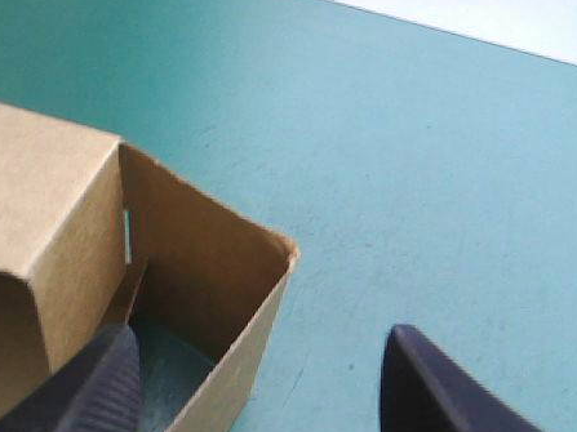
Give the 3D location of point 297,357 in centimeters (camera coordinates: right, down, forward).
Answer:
(0.6, 10.1, 45.7)

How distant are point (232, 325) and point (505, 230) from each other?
0.275m

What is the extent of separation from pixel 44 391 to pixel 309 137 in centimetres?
49.1

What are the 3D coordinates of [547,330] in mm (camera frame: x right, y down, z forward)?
(197, 87, 505)

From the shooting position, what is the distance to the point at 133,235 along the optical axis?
0.385 m

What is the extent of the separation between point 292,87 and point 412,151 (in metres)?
0.127

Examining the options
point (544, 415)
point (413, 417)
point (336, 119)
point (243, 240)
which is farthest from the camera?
point (336, 119)

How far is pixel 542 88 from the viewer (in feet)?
2.160

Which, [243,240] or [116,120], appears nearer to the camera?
[243,240]

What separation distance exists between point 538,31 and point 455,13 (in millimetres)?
92

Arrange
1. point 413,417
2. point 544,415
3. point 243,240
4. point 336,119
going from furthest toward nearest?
1. point 336,119
2. point 544,415
3. point 243,240
4. point 413,417

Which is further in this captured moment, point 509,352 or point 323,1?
point 323,1

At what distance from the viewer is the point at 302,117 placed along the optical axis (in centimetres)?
58.0

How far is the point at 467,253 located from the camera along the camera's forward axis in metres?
0.531

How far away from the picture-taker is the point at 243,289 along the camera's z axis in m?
0.352

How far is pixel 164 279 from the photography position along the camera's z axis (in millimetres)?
403

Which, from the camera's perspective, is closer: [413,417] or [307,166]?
[413,417]

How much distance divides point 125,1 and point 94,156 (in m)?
0.374

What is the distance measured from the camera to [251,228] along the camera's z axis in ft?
1.009

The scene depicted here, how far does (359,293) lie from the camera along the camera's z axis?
493mm

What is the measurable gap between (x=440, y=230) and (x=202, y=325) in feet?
0.748

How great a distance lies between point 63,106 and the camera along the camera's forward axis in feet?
1.769

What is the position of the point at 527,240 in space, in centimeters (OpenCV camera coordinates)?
(19.9, 2.0, 54.9)
